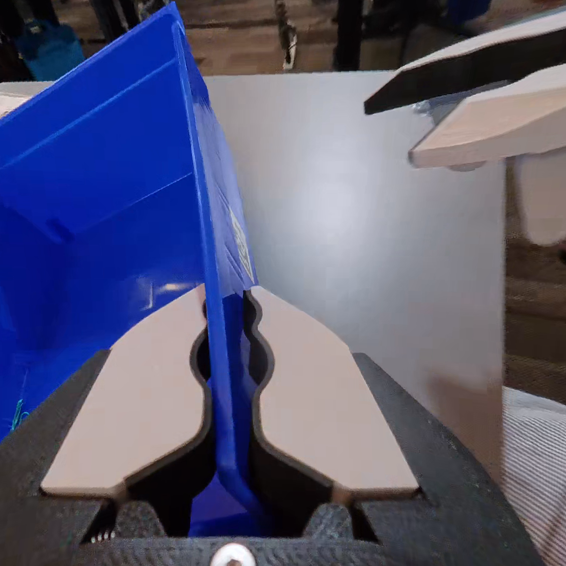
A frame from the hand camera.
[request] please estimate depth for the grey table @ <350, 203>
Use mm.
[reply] around 333 mm
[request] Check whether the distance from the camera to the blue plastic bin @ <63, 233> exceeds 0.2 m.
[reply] yes
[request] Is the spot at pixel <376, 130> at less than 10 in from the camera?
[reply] no
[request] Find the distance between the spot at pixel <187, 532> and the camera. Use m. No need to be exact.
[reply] around 0.11 m
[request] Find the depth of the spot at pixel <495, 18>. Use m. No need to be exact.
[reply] around 2.19 m
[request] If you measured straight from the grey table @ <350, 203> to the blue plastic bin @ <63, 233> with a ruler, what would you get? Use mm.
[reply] around 252 mm
